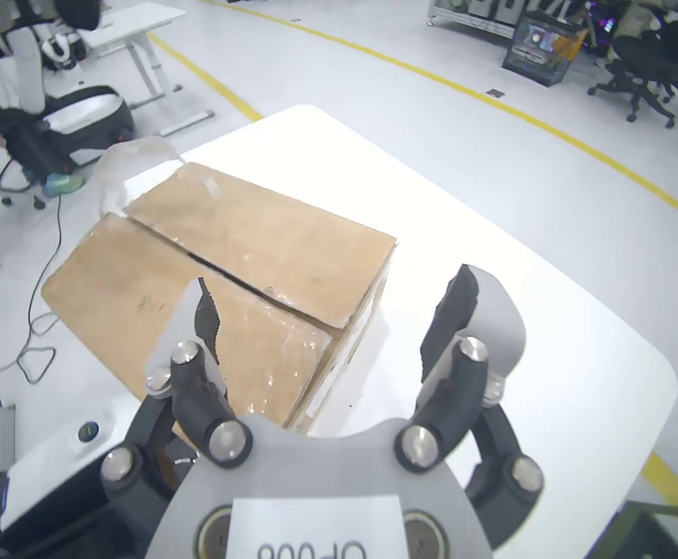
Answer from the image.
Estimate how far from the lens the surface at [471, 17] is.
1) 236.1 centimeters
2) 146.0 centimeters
1

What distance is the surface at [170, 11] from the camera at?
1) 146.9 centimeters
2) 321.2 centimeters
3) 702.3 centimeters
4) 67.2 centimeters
1

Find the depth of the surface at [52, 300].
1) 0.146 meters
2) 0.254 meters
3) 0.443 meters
2

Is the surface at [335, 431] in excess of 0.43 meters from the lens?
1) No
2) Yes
1

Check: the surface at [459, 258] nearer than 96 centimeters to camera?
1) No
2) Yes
2

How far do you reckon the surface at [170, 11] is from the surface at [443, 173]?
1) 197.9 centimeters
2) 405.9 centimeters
1

